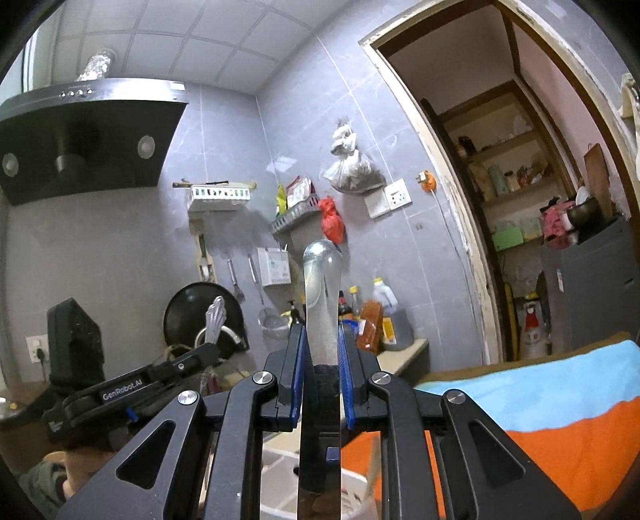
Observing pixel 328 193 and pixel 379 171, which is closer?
pixel 379 171

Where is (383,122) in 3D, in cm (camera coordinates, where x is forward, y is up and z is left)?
(77.6, 53.7, -24.5)

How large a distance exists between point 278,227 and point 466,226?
78.3 centimetres

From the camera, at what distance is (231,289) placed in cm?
93.1

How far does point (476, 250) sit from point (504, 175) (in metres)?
1.424

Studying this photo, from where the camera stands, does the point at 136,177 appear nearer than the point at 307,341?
No

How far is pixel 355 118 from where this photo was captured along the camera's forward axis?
852 mm

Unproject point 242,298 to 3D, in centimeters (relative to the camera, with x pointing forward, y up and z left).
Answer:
(95.3, -12.7, 30.1)

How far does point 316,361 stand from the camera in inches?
4.23

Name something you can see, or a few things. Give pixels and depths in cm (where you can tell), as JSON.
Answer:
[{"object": "white holder", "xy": [356, 496]}, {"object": "knife", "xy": [322, 304], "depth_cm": 12.1}]

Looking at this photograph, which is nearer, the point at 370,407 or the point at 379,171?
the point at 370,407

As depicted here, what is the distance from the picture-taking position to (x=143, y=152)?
1.934ft

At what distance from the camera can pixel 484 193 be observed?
1558 mm

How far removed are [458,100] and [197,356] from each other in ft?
7.616

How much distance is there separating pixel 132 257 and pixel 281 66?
132.1 centimetres

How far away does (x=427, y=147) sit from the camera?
2.281 ft

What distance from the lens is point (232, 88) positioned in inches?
46.36

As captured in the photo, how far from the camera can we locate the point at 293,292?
112.1cm
